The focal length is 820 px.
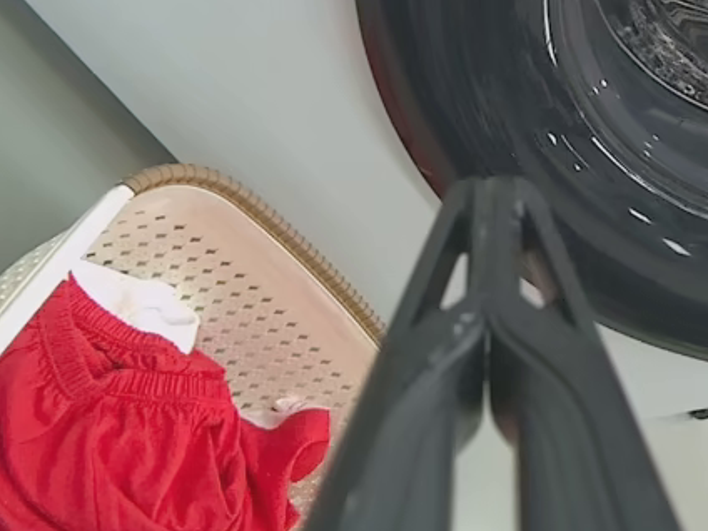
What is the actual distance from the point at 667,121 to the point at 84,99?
423 millimetres

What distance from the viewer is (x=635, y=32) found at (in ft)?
1.54

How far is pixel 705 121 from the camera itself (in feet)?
1.64

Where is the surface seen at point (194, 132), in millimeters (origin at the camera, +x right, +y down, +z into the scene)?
(-113, -95, 596)

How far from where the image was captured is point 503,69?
0.46 meters

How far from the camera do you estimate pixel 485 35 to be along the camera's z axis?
44.4 centimetres

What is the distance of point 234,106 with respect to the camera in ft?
1.86

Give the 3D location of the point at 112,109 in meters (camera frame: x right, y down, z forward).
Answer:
(-0.182, -0.120, 0.642)

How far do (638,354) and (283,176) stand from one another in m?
0.29

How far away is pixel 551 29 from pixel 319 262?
203 mm

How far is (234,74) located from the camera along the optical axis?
1.798 ft

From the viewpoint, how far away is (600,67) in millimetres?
474

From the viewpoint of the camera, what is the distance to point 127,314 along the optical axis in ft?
1.81

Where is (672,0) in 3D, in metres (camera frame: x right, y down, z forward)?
(0.192, -0.160, 0.458)

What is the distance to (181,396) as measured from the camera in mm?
527

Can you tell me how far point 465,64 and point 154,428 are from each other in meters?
0.28

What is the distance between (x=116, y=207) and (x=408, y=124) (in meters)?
0.17

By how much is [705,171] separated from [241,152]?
0.32m
